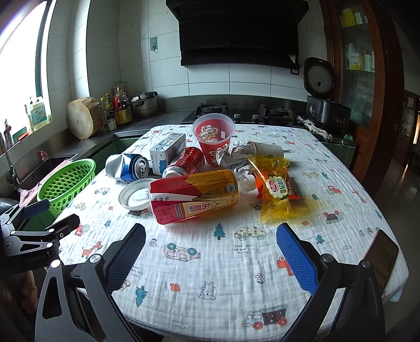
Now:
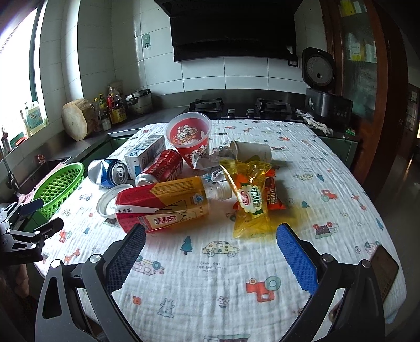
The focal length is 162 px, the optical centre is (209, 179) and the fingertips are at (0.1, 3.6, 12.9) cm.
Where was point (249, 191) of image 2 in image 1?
[275, 180]
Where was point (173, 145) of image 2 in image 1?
[198, 142]
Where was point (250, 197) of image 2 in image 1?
[277, 185]
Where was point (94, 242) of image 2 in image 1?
[118, 234]
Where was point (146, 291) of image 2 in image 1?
[184, 276]
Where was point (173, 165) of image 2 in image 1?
[199, 161]
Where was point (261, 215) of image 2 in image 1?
[283, 203]
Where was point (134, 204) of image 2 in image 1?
[171, 192]
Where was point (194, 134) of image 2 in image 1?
[214, 134]
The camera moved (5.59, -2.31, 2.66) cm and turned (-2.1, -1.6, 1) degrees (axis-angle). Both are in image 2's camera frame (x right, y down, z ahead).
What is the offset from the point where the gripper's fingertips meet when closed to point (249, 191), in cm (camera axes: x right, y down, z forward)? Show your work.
Match in image 1: (275, 180)
Lens distortion: too large to triangulate
Depth: about 20.4 cm
Right of the camera = (x - centre x) * depth / focal length = (249 - 209) * 20.4 / 162 = 5.0 cm
Down from the camera = (y - centre y) * depth / focal length = (191 - 179) * 20.4 / 162 = 1.5 cm
Offset = (right, down, depth) - fingertips = (5.0, 1.5, 20.4) - (0.1, 3.6, 12.9) = (4.9, -2.1, 7.5) cm
Between the fingers? no
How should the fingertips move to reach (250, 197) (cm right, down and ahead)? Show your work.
Match in image 1: (277, 185)
Lens distortion: too large to triangulate
Depth: about 19.6 cm
Right of the camera = (x - centre x) * depth / focal length = (250 - 209) * 19.6 / 162 = 5.0 cm
Down from the camera = (y - centre y) * depth / focal length = (197 - 179) * 19.6 / 162 = 2.2 cm
Offset = (right, down, depth) - fingertips = (5.0, 2.2, 19.6) - (0.1, 3.6, 12.9) = (4.9, -1.4, 6.7) cm
Between the fingers? no
